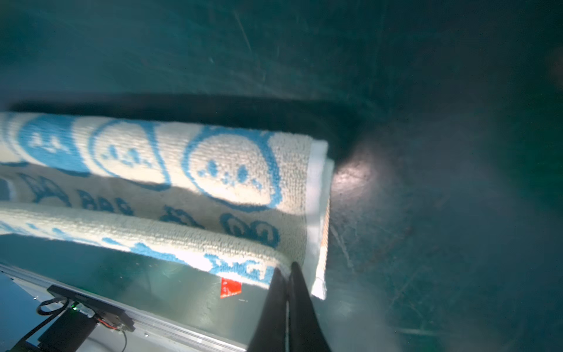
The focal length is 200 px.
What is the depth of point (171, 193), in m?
0.105
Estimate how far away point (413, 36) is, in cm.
6.7
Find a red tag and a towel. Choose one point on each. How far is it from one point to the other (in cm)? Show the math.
Red tag: pixel (231, 287), depth ≈ 19.2 cm
Towel: pixel (223, 182), depth ≈ 9.1 cm
Gap across the image ≈ 10.7 cm
Depth gap = 19.2 − 9.1 = 10.1 cm
Straight-line distance = √(gap across the image² + depth gap²) = √(10.7² + 10.1²) = 14.7 cm
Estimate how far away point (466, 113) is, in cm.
7.4
